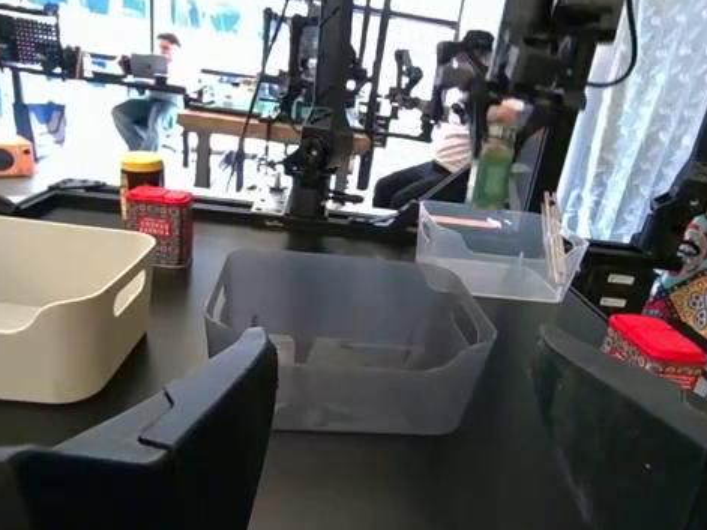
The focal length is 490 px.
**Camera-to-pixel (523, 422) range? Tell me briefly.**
It's roughly 440 mm from the lens.

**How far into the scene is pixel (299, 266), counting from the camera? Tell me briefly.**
Roughly 446 mm.

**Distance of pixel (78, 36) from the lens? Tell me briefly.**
Its depth is about 3148 mm.

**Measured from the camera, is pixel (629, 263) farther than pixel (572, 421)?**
Yes.

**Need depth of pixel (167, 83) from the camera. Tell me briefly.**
About 3020 mm from the camera.

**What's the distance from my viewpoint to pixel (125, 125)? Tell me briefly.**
3081 mm from the camera.

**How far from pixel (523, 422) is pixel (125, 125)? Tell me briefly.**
About 3256 mm, straight-line.

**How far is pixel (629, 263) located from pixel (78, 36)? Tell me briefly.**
Somewhere around 3540 mm.

